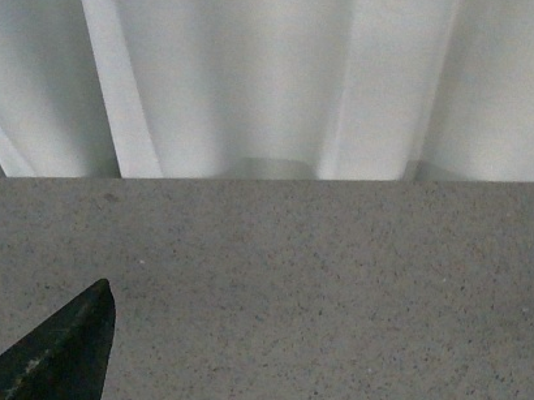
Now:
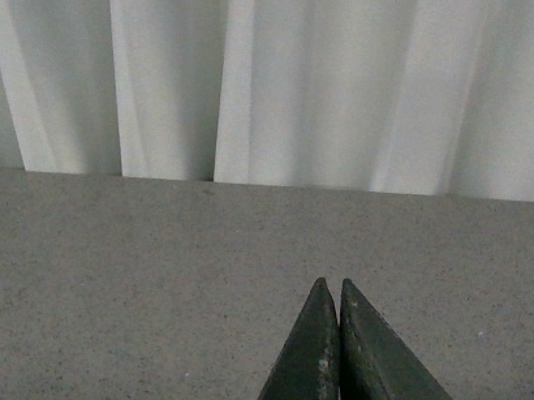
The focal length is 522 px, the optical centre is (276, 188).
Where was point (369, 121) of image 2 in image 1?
[306, 100]
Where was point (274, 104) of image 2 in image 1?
[172, 92]
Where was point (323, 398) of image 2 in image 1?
on the gripper
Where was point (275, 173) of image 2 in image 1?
[196, 164]
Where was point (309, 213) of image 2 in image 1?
[237, 221]
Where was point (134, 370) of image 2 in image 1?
out of view
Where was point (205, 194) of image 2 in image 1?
[109, 198]
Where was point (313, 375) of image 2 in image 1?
on the gripper
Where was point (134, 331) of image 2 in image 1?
out of view
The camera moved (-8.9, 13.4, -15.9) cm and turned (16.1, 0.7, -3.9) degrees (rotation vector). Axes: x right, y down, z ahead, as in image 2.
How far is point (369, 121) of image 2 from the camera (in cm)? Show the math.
In image 1: (306, 100)
Lens distortion: small
With the camera's turn undone = (306, 100) rotated by (-16.1, -0.7, 3.9) degrees = (300, 250)
Disparity in y = 250 - 121 = 129 px
Pixels from centre = 250 - 188 = 62 px
Depth = (focal length * move down - pixels from centre * move ahead) / disparity = (522 * 13.4 - 62 * (-15.9)) / 129 = (6994.8 - (-985.8)) / 129 = 7980.6 / 129 = 61.9 cm
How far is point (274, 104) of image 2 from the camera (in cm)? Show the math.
In image 1: (172, 92)
Lens distortion: small
With the camera's turn undone = (172, 92) rotated by (-16.1, -0.7, 3.9) degrees = (168, 233)
Disparity in y = 233 - 104 = 129 px
Pixels from centre = 233 - 188 = 45 px
Depth = (focal length * move down - pixels from centre * move ahead) / disparity = (522 * 13.4 - 45 * (-15.9)) / 129 = (6994.8 - (-715.5)) / 129 = 7710.3 / 129 = 59.8 cm
